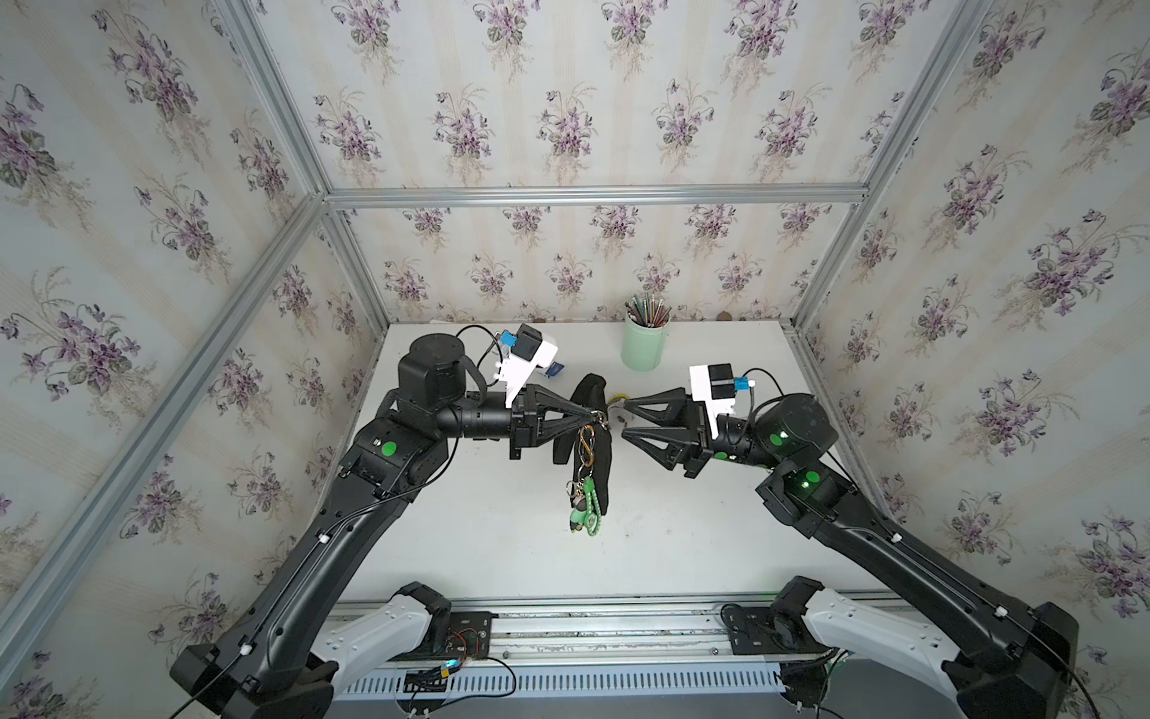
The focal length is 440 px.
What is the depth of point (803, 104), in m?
0.858
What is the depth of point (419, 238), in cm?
107.8
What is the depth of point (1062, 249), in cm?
63.0
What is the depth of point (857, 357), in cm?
105.7
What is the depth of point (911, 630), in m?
0.521
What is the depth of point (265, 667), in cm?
36.4
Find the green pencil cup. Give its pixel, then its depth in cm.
(642, 350), 111.8 cm
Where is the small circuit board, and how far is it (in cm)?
(424, 681), 72.6 cm
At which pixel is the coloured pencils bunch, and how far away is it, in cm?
(650, 311), 107.3 cm
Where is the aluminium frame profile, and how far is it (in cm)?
(746, 190), 96.4 cm
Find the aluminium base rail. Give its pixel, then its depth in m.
(717, 651), 0.734 m
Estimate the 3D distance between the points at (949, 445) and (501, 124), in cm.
105.3
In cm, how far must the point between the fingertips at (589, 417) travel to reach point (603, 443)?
4.2
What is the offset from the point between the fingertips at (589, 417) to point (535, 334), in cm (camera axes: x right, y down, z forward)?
-6.2, -10.1, -5.8
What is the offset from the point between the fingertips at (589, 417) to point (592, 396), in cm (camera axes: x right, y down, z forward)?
0.9, -1.2, 17.1
